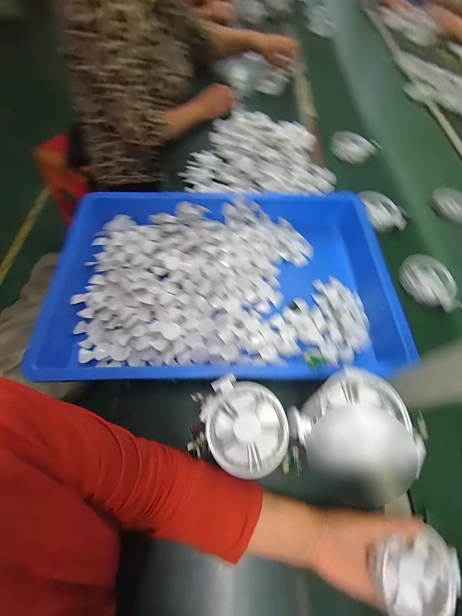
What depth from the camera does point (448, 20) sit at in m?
1.099

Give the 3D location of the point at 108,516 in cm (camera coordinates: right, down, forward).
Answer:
(-11.8, 20.1, 24.4)

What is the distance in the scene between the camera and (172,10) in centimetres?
71.6

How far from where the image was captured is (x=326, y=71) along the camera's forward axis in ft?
4.436

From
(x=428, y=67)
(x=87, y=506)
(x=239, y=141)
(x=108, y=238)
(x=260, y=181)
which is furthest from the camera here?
(x=428, y=67)

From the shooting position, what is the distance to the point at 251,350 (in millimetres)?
440

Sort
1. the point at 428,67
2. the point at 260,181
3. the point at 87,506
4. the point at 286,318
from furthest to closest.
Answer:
1. the point at 428,67
2. the point at 260,181
3. the point at 286,318
4. the point at 87,506

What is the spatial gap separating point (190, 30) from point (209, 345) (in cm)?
103.3

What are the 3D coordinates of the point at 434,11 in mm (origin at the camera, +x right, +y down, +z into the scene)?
(955, -1396, 1189)

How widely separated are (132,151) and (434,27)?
1.470m

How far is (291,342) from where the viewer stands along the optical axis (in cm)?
44.5

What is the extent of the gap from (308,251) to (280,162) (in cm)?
30.0

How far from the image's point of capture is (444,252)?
0.620m

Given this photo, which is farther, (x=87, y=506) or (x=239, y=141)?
(x=239, y=141)

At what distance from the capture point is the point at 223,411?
1.013ft

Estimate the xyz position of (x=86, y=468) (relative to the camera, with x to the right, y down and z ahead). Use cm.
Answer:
(-11.8, 13.2, 20.7)

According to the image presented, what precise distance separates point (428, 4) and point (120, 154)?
5.368ft

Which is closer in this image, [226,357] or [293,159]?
[226,357]

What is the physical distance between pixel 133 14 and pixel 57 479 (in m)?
0.969

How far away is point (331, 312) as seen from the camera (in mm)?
472

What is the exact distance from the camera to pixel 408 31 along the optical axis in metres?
1.197

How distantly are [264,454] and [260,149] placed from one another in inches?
27.54

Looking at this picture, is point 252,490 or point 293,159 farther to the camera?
point 293,159
